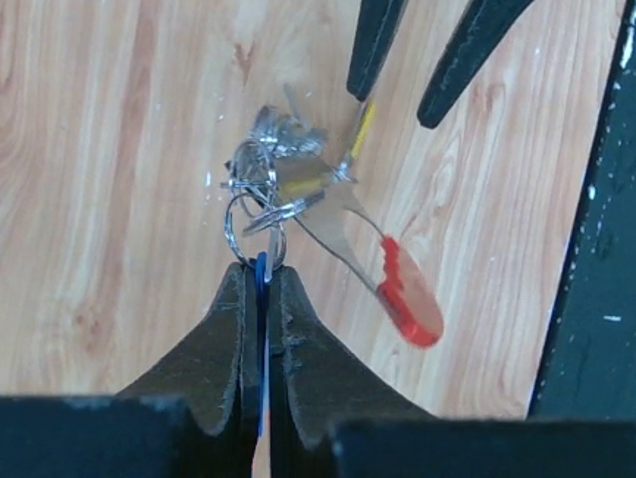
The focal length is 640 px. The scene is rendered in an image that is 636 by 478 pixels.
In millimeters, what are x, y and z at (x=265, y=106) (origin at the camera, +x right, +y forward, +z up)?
(-32, 374, 79)

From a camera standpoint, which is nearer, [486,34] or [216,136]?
[486,34]

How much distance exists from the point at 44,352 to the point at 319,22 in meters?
0.273

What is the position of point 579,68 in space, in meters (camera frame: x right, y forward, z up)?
(0.144, 0.356, 0.095)

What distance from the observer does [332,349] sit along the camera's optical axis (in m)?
0.098

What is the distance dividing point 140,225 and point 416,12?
0.685 ft

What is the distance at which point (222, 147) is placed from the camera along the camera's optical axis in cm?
38.0

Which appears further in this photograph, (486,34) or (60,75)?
(60,75)

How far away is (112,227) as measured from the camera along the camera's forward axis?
39.3cm

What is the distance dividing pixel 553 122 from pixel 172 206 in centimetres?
22.7

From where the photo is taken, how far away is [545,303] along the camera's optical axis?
37.4 cm

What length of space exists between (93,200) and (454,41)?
0.306 metres

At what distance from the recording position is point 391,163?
0.372 metres

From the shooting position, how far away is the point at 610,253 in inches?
14.40

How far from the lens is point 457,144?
1.205ft

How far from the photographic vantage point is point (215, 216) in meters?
0.386
